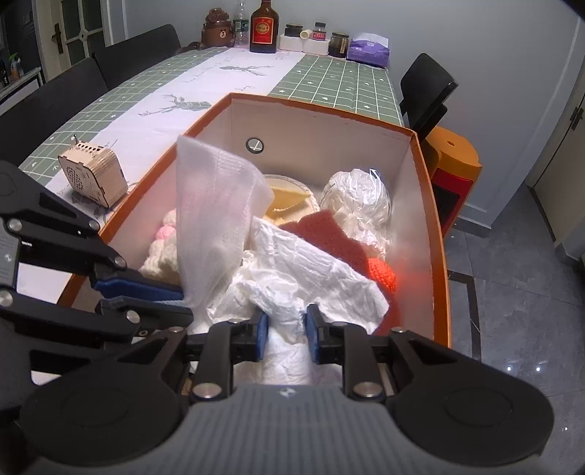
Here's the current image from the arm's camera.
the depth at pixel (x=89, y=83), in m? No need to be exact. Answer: 0.51 meters
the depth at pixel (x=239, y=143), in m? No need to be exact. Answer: 0.32 meters
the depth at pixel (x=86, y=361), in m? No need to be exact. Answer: 0.07 meters
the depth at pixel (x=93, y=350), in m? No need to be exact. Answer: 0.08 meters
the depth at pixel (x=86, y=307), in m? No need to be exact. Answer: 0.13 meters
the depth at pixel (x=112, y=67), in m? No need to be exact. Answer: 0.57 meters
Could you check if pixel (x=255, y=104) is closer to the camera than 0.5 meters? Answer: yes
